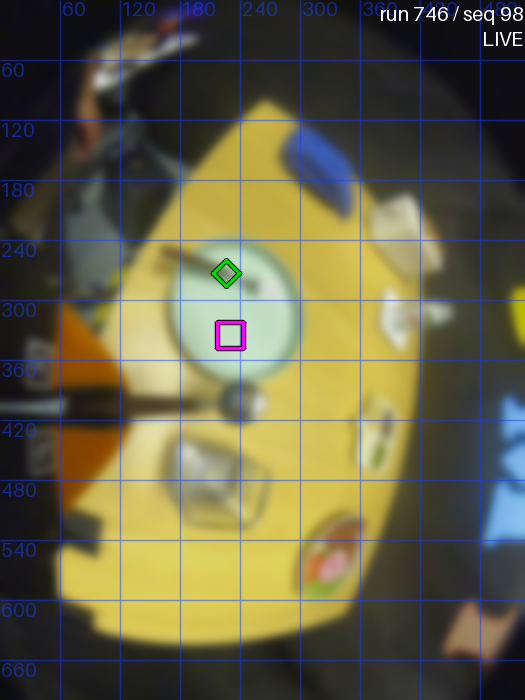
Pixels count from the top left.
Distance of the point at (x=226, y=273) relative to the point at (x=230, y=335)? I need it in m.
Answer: 0.084
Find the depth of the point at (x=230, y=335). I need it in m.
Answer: 0.372
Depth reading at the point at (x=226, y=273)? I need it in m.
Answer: 0.357
